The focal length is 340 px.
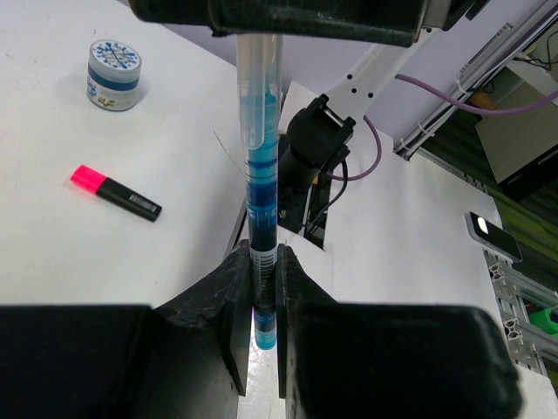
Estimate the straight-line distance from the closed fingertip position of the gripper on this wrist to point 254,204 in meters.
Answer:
0.047

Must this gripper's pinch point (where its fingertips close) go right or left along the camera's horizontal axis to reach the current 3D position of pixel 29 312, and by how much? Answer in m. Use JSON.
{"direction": "left", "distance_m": 0.019}

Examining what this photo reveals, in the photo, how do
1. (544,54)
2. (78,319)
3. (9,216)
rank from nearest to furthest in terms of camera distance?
(78,319)
(9,216)
(544,54)

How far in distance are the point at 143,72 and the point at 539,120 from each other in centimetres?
364.9

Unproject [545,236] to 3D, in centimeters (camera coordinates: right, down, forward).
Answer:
(240.4, 21.2, 305.6)

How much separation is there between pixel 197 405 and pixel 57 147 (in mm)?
449

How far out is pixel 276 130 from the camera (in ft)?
0.320

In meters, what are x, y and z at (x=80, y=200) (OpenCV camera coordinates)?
(-0.228, -0.014, 0.391)

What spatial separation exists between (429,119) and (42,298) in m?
0.732

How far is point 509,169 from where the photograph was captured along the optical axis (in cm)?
315.4

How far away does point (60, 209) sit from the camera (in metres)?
0.374

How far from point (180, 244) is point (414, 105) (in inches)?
23.10

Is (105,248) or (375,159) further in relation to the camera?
(375,159)

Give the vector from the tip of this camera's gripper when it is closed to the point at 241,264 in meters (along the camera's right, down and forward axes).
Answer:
(-0.006, 0.001, -0.035)

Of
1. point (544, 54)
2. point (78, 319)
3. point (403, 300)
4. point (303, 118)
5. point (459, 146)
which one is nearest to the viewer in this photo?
point (78, 319)

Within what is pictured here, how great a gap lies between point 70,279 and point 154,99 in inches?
12.42

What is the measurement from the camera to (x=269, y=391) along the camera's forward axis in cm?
36.0

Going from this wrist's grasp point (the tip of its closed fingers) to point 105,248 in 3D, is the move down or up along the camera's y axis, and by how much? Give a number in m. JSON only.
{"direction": "down", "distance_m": 0.023}

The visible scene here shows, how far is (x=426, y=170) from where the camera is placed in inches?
31.80

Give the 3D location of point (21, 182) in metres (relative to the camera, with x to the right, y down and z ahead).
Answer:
(-0.282, -0.033, 0.371)

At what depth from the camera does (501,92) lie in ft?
11.102

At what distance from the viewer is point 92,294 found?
0.341 metres

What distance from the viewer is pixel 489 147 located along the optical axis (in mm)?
3511

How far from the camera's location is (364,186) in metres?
0.660

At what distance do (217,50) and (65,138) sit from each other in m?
0.394

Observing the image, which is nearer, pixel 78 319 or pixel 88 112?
pixel 78 319

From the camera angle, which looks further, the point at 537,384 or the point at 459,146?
the point at 459,146
